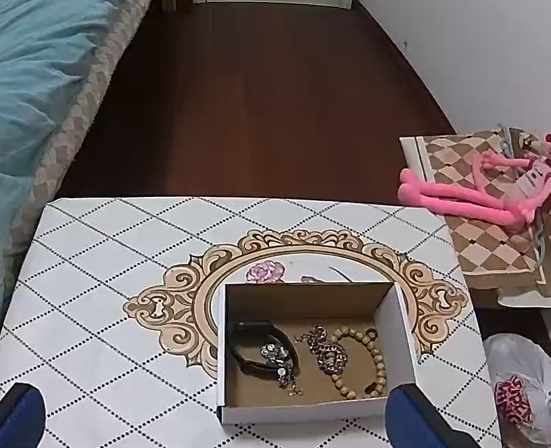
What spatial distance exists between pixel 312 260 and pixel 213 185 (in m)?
0.748

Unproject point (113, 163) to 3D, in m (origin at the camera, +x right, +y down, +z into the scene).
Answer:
(-0.501, -0.197, 1.220)

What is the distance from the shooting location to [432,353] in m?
0.435

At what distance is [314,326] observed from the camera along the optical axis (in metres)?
0.438

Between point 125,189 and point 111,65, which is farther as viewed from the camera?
point 125,189

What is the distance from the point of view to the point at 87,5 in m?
0.751

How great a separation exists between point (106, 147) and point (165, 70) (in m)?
0.543

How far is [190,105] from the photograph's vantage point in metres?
1.448

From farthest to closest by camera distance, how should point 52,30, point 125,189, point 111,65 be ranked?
point 125,189 > point 111,65 > point 52,30

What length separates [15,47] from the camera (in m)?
0.576

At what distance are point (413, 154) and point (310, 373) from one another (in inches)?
31.31

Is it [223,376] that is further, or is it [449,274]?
[449,274]

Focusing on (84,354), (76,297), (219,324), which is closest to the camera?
(219,324)

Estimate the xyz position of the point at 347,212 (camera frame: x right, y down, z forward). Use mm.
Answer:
(98, -16, 557)

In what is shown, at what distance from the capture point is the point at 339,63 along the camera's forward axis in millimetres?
1774

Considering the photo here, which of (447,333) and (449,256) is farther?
(449,256)

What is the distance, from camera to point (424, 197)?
913mm

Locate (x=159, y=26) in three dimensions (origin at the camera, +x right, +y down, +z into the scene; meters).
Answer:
(-0.563, -1.039, 1.925)

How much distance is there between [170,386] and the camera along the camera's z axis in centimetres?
38.0

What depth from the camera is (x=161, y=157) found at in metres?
1.255

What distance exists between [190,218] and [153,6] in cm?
209.4

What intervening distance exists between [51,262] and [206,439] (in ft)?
0.941

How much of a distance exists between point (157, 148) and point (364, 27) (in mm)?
1509
